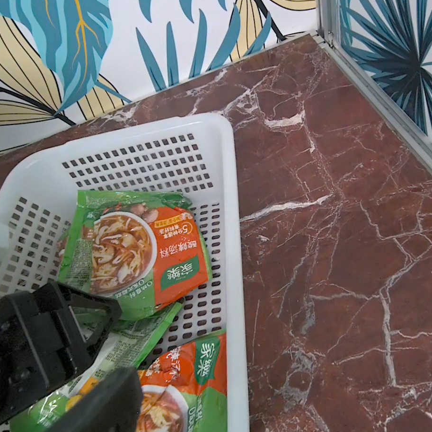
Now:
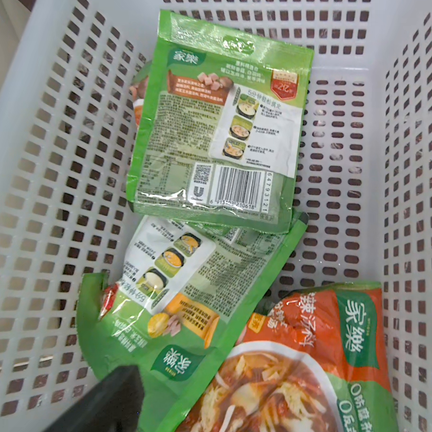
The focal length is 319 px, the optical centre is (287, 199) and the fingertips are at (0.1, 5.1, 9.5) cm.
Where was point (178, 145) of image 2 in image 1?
[89, 271]
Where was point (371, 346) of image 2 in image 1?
[213, 368]
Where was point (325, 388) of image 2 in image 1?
[180, 403]
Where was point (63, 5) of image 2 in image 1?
[9, 205]
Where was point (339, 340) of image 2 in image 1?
[194, 371]
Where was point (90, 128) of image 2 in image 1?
[26, 275]
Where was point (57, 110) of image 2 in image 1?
[2, 268]
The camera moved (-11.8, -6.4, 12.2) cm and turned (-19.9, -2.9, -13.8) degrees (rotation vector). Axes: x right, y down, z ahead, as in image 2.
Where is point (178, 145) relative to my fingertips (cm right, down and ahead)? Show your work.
Same point in image 1: (89, 271)
Lens distortion: small
Corrected for the turn = (89, 271) rotated by (19.9, 2.9, 13.8) degrees = (111, 113)
Parallax in x = 111 - 178 = -67 px
Pixels from centre = 111 - 287 = -176 px
Depth = (focal length · move right - pixels from centre · move ahead) / parallax = (319 · (-11.8) - (-176) · 12.2) / (-67) = (-3764.2 - (-2147.2)) / (-67) = -1617 / (-67) = 24.1 cm
Right of the camera ≈ -8.2 cm
Down from the camera ≈ -3.7 cm
From the fingertips = (right, down, depth) - fingertips = (-8.2, -3.7, 24.1) - (0.1, 5.1, 9.5) = (-8.3, -8.8, 14.6) cm
If I closed now, would that point be between the fingertips? no
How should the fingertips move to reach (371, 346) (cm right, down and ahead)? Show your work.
Same point in image 1: (213, 368)
Lens distortion: small
Corrected for the turn = (213, 368) rotated by (19.9, 2.9, 13.8) degrees = (215, 226)
Parallax in x = 215 - 371 = -156 px
Pixels from centre = 215 - 287 = -72 px
Depth = (focal length · move right - pixels from centre · move ahead) / parallax = (319 · (-11.8) - (-72) · 12.2) / (-156) = (-3764.2 - (-878.4)) / (-156) = -2885.8 / (-156) = 18.5 cm
Right of the camera ≈ 4.8 cm
Down from the camera ≈ 8.0 cm
From the fingertips = (right, down, depth) - fingertips = (4.8, 8.0, 18.5) - (0.1, 5.1, 9.5) = (4.7, 2.9, 9.0) cm
If I closed now, would that point be between the fingertips? no
